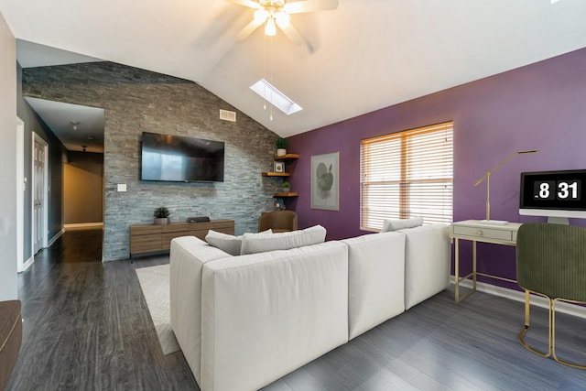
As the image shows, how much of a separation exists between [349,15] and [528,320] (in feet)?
10.9

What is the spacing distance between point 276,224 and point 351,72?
2963 mm

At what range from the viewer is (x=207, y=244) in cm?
182

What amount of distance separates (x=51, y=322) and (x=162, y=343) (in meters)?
1.11

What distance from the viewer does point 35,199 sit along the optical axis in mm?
4512

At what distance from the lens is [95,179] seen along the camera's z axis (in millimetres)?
8273

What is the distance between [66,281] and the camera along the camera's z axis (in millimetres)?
3148

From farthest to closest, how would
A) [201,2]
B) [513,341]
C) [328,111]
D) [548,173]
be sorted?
[328,111]
[201,2]
[548,173]
[513,341]

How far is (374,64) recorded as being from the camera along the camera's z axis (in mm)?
3219

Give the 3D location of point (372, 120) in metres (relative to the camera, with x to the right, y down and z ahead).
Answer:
(1.29, -1.23, 4.16)

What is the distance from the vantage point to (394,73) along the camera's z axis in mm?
3254

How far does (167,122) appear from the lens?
15.3 feet

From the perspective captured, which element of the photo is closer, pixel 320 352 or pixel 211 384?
pixel 211 384

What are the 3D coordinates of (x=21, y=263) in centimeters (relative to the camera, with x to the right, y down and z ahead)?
(-377, 94, 354)

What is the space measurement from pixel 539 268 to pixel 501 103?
1919 mm

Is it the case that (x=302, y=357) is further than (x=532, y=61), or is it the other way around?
(x=532, y=61)

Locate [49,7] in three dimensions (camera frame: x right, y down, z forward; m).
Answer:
(-2.30, -1.77, 2.41)

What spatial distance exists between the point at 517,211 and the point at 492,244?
1.53ft

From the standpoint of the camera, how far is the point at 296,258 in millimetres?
1531

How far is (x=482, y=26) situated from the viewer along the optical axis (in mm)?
2406

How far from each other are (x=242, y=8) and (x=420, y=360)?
150 inches

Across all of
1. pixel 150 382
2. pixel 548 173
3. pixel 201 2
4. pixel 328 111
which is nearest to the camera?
pixel 150 382

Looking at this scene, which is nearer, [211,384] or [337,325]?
[211,384]
